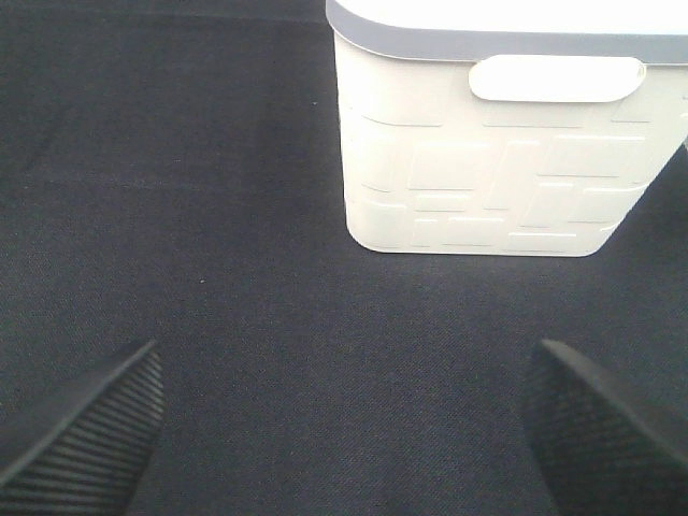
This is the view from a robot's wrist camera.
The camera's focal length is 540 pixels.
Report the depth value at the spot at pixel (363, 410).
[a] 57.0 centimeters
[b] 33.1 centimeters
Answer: b
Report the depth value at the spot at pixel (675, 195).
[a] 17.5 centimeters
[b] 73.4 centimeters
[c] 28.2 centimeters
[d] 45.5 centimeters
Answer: d
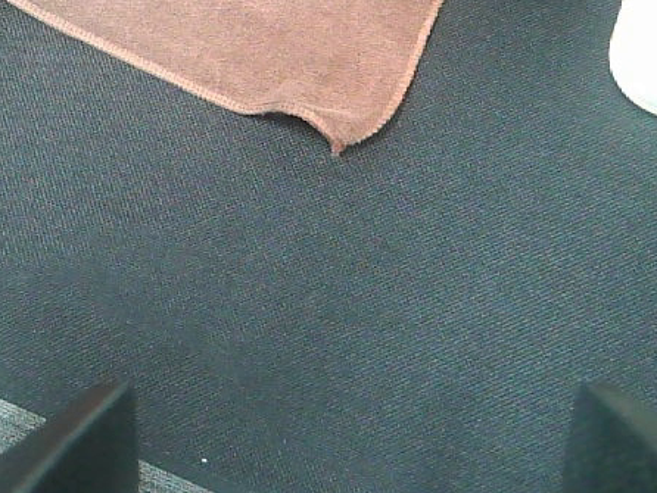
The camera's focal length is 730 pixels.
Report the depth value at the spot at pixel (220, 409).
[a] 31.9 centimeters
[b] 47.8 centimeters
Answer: a
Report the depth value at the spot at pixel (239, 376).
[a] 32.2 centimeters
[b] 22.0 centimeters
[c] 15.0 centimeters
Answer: a
